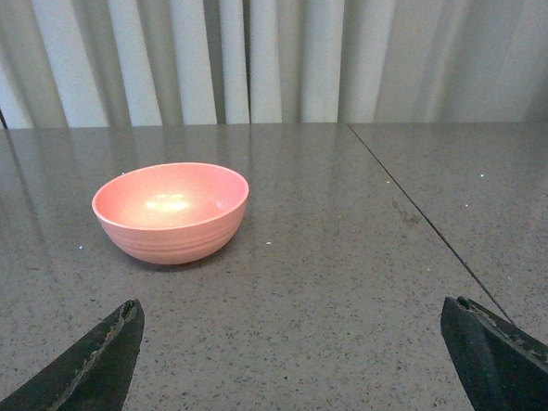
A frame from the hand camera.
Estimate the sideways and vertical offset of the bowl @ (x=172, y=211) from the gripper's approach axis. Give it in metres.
It's 0.091 m left and 0.111 m down.
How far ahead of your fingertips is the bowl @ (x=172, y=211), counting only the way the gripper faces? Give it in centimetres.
About 26.1 cm along the axis.
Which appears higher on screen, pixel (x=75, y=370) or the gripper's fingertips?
The gripper's fingertips are higher in the image.
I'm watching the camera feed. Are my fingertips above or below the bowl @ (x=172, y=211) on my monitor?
The fingertips appear below the bowl @ (x=172, y=211) in the photo.
